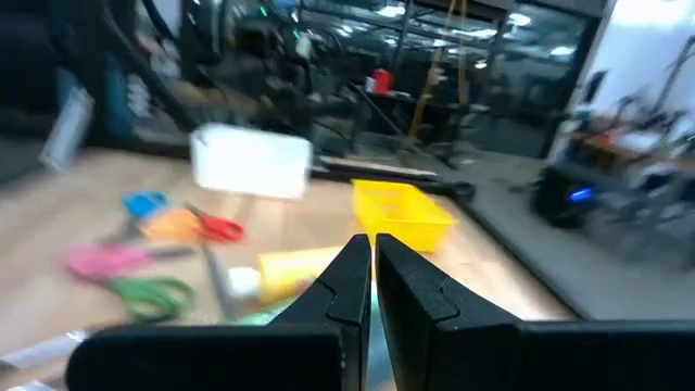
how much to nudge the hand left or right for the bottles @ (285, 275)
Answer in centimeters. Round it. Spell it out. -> left: seven centimetres
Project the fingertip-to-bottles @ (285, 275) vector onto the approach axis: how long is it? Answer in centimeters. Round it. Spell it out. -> twenty centimetres
